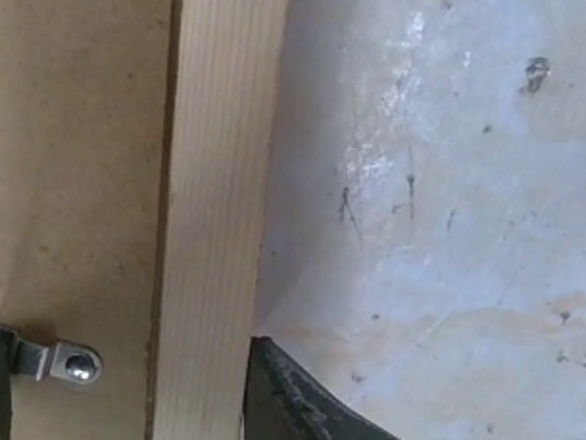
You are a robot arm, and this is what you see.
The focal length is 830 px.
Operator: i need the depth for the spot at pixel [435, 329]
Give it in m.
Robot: Its depth is about 0.160m.
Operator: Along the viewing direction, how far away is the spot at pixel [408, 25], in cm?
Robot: Its depth is about 13.9cm.
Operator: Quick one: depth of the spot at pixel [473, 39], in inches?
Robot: The spot at pixel [473, 39] sits about 5.5in away.
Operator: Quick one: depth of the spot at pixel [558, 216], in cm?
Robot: Looks like 15.4cm.
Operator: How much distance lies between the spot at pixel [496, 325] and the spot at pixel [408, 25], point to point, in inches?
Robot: approx 2.3in
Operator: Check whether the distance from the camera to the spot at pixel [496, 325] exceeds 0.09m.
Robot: yep
